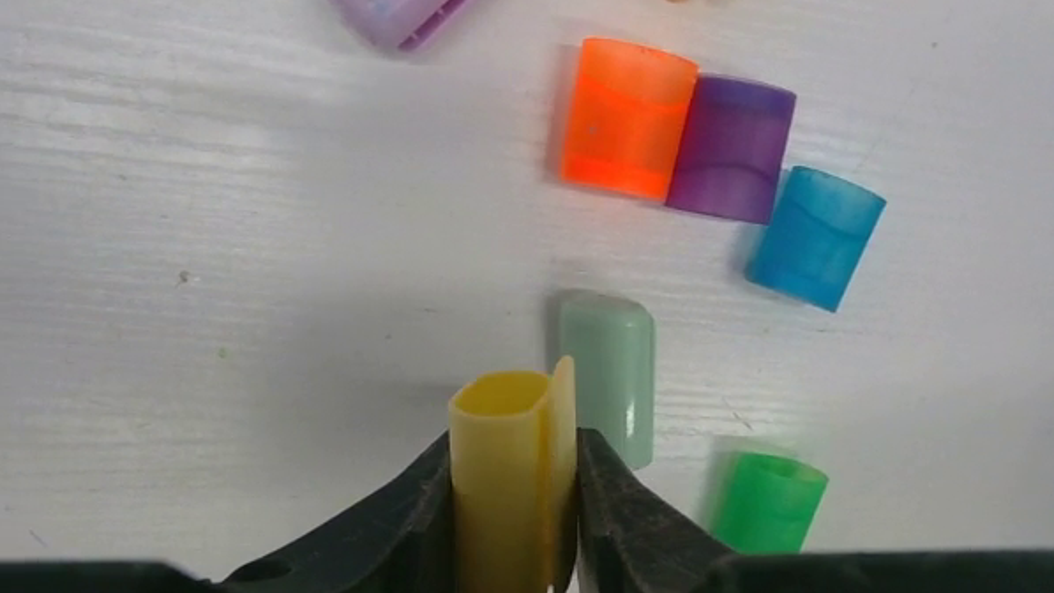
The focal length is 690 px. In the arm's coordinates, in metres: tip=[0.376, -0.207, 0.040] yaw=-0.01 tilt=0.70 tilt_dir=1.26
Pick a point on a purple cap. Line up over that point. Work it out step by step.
Purple cap: at (737, 127)
Where the gripper would land: (525, 438)
Gap right in the picture ≈ 0.051 m
Gap up in the picture ≈ 0.066 m
Picture right, in the arm's axes = (cos(yaw), sin(yaw)) = (cos(-0.01), sin(-0.01)) = (1.000, -0.010)
Picture up, in the arm's axes = (-sin(yaw), cos(yaw)) = (0.010, 1.000)
Move = gap right · picture right + gap up · picture up = 0.051 · (1.000, -0.010) + 0.066 · (0.010, 1.000) = (0.052, 0.065) m
New position = tip + move = (0.376, -0.207) + (0.052, 0.065) = (0.428, -0.142) m
Length of the move = √(0.052² + 0.065²) = 0.083 m
Already lined up (within 0.02 m)? 0.083 ≥ 0.02, so no
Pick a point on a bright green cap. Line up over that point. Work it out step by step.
Bright green cap: at (772, 495)
Where the gripper would land: (525, 438)
Gap right in the picture ≈ 0.070 m
Gap up in the picture ≈ -0.027 m
Picture right, in the arm's axes = (cos(yaw), sin(yaw)) = (cos(-0.01), sin(-0.01)) = (1.000, -0.010)
Picture up, in the arm's axes = (-sin(yaw), cos(yaw)) = (0.010, 1.000)
Move = gap right · picture right + gap up · picture up = 0.070 · (1.000, -0.010) + (-0.027) · (0.010, 1.000) = (0.070, -0.028) m
New position = tip + move = (0.376, -0.207) + (0.070, -0.028) = (0.446, -0.235) m
Length of the move = √(0.070² + (-0.028)²) = 0.075 m
Already lined up (within 0.02 m)? 0.075 ≥ 0.02, so no
